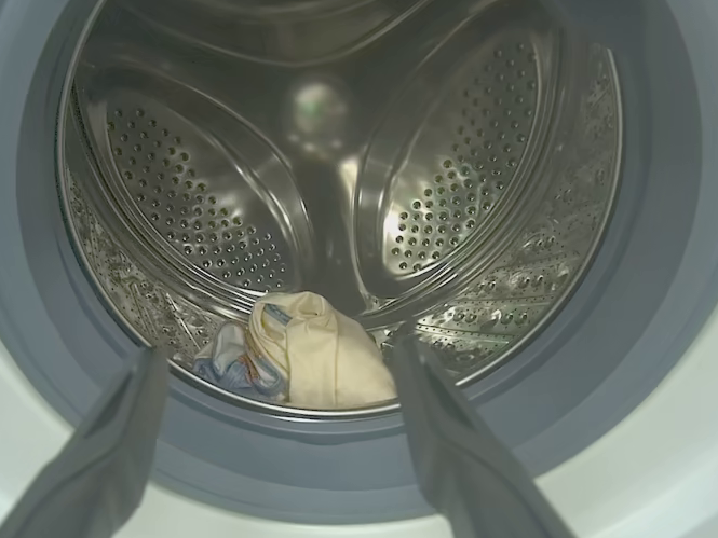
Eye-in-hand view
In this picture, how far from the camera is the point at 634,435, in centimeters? 28.1 cm
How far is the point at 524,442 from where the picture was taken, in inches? 11.0 in
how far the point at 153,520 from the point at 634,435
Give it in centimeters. 25.1 cm
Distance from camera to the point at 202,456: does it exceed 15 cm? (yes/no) Yes
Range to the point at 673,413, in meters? 0.276 m
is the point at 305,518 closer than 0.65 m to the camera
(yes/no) Yes
